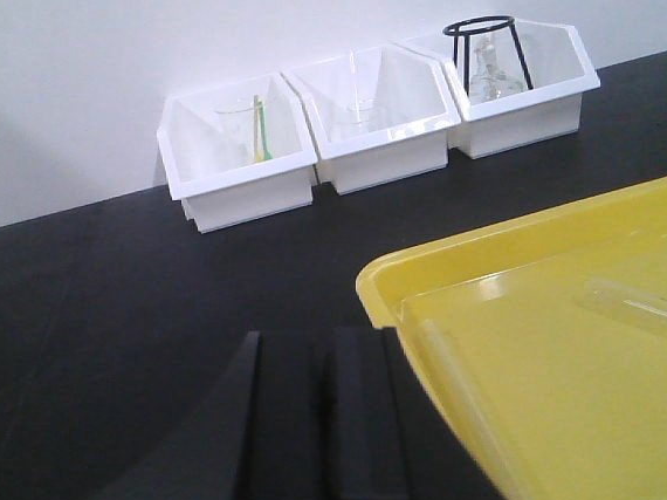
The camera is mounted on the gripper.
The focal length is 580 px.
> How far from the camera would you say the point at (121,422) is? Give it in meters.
0.380
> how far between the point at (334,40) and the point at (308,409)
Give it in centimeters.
73.9
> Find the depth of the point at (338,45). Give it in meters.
0.767
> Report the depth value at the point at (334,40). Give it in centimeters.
76.4
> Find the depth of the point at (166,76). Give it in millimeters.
737
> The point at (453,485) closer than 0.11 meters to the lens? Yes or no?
Yes.
